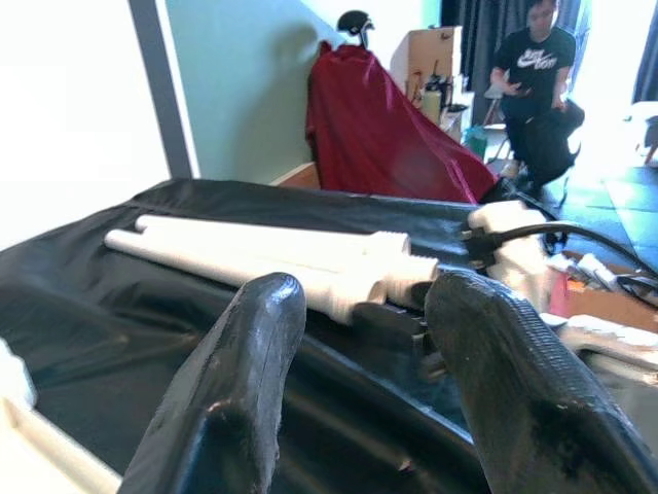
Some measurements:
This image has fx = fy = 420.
Question: Out of point [225, 314] and point [71, 311], which one is the farther away?
Answer: Point [71, 311].

Question: From the camera's point of view, is point [498, 368] more than 1 inch away?
Answer: Yes.

Question: Could you work out the distance between point [498, 368] and point [236, 260]?
Answer: 16.3 inches.

Question: Estimate the camera's range to point [518, 374].
Answer: 2.5 inches.

Question: Work out which of point [286, 302] and point [171, 250] is closer to the camera.
Answer: Point [286, 302].

